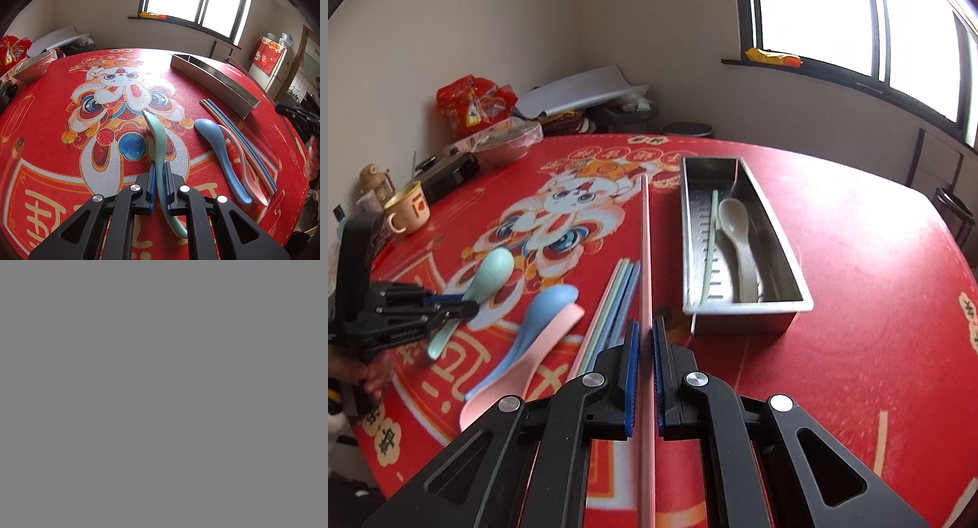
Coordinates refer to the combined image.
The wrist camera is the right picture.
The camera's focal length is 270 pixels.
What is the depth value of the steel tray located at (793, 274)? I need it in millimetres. Somewhere near 195 mm.
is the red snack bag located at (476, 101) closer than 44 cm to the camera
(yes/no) no
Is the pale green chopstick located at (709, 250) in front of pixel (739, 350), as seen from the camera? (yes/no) no
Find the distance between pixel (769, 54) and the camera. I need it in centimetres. Depth: 82 cm.
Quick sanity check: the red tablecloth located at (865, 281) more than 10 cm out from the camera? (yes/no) yes
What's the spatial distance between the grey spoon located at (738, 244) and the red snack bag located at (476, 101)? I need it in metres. Somewhere around 0.90 m.
